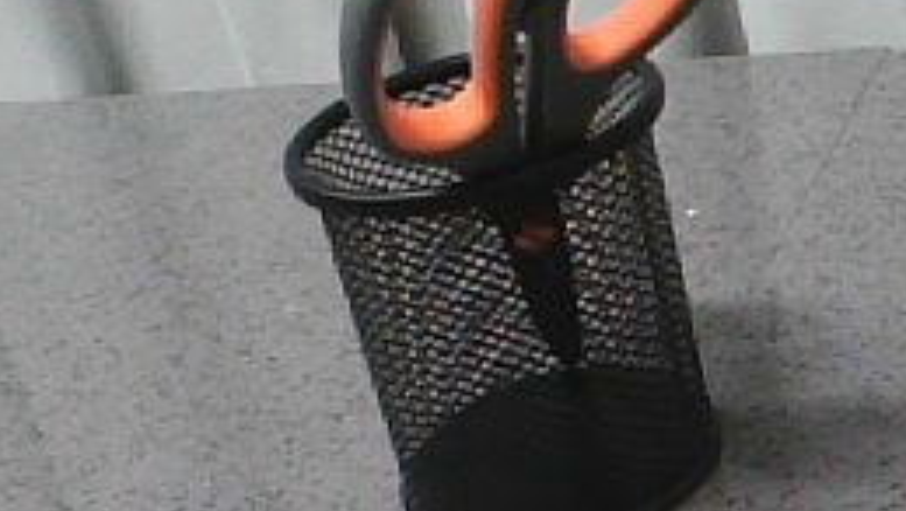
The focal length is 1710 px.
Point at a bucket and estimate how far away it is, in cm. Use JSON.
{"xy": [515, 341], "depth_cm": 38.0}
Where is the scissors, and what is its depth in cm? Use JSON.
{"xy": [529, 8], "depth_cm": 32.3}
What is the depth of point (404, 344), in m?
0.38
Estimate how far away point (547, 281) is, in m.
0.38
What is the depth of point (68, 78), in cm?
80.1
